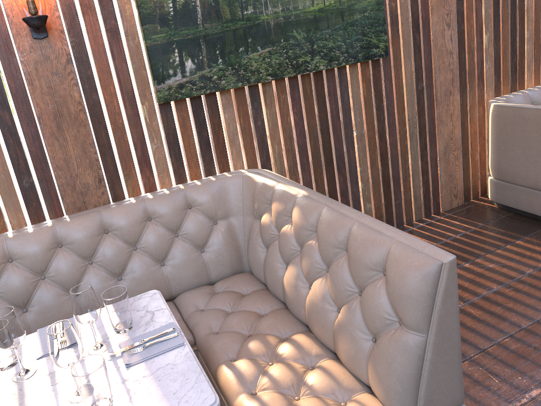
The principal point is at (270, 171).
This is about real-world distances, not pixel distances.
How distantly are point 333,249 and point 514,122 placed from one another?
223 centimetres

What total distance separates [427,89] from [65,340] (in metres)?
3.07

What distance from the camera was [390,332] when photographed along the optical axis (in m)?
1.64

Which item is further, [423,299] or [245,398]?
[245,398]

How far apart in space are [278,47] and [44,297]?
76.1 inches

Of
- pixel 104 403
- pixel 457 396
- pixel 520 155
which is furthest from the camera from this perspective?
pixel 520 155

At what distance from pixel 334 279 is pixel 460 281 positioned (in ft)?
4.42

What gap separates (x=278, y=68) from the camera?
116 inches

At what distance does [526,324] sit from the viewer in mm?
2427

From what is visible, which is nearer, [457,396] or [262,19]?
[457,396]

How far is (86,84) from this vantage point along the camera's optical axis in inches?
101

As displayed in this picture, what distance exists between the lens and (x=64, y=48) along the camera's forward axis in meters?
2.47

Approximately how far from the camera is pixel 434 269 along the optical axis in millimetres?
1508

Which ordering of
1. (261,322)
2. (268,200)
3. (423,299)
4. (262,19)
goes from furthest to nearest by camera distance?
(262,19) → (268,200) → (261,322) → (423,299)

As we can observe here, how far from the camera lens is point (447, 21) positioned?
3526 millimetres

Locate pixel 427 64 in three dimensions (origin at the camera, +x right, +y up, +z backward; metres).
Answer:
(1.18, 0.81, -3.53)

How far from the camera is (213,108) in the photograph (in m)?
2.89

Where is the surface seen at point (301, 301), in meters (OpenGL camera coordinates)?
(0.15, -0.61, -2.21)

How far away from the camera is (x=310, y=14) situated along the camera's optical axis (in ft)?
9.74

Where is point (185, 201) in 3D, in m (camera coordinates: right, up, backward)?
(-0.50, -0.18, -2.72)

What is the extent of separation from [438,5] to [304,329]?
101 inches

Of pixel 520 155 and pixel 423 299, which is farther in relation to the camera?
pixel 520 155

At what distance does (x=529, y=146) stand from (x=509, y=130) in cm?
20
